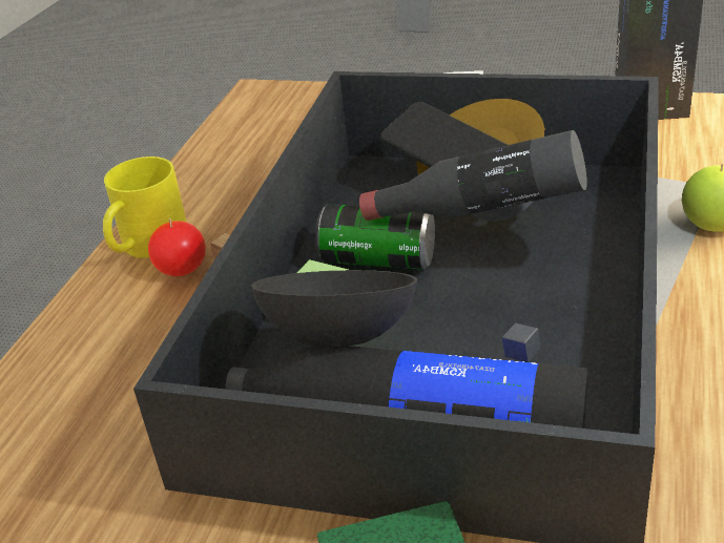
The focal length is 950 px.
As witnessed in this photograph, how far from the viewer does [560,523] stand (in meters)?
0.732

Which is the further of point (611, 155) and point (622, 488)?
point (611, 155)

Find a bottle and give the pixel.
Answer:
[487, 180]

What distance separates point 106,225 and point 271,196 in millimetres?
206

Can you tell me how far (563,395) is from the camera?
0.754 meters

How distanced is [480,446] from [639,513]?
0.126m

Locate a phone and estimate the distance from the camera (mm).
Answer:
(435,136), 1105 mm

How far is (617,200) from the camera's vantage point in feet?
3.717

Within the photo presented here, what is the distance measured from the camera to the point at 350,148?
1277 mm

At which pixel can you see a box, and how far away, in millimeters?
(661, 37), 1219 millimeters

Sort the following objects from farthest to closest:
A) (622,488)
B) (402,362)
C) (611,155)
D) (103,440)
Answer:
(611,155), (103,440), (402,362), (622,488)

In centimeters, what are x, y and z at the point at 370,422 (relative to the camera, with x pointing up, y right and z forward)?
(-11.4, 0.6, 71.9)

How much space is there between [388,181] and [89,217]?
6.052 ft

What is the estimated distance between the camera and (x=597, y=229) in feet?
3.568

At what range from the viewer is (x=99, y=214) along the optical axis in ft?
9.400

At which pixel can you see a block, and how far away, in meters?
(521, 342), 0.799 meters

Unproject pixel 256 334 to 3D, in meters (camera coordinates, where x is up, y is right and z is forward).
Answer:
(-0.066, -0.109, 0.991)

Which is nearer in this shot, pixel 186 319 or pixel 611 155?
pixel 186 319

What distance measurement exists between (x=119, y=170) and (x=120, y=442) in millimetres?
381

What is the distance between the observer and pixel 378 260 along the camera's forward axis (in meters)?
1.039

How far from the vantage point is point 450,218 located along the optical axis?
1.134m
